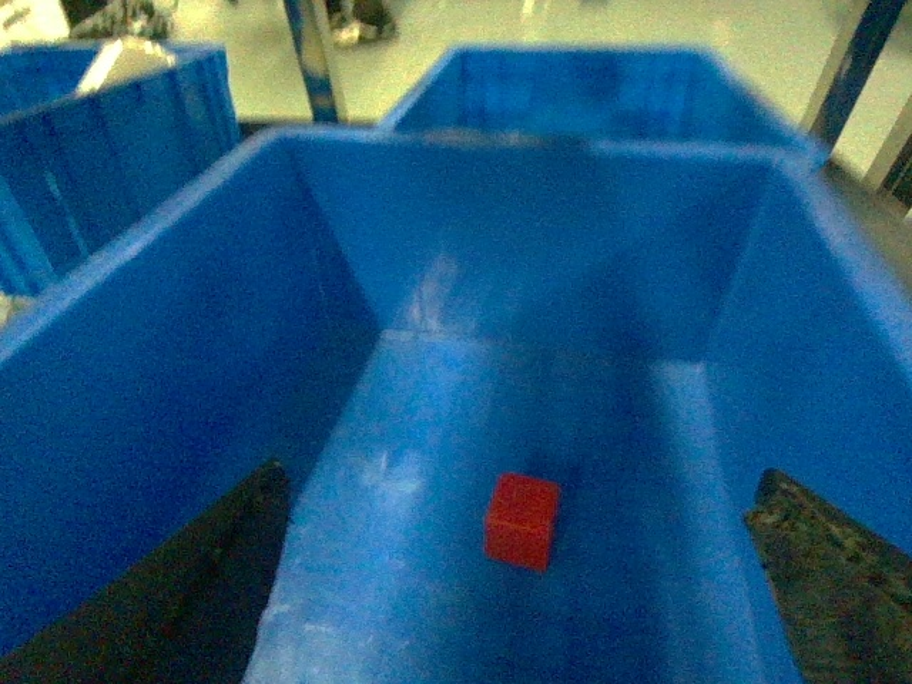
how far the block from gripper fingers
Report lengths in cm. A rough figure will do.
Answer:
About 21cm.
